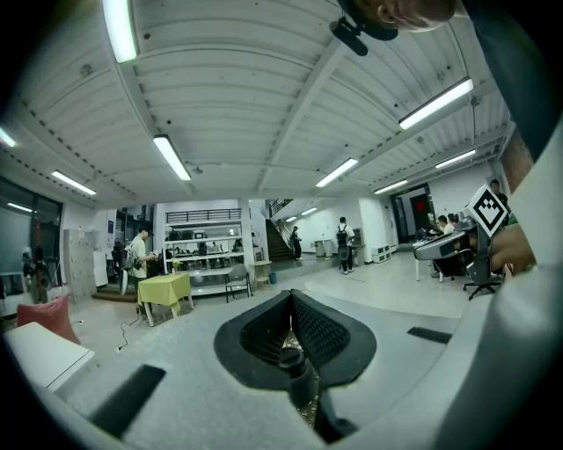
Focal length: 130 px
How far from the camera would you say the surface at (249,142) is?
around 2.01 metres

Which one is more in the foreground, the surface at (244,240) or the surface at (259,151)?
the surface at (259,151)

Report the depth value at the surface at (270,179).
around 3.52 metres

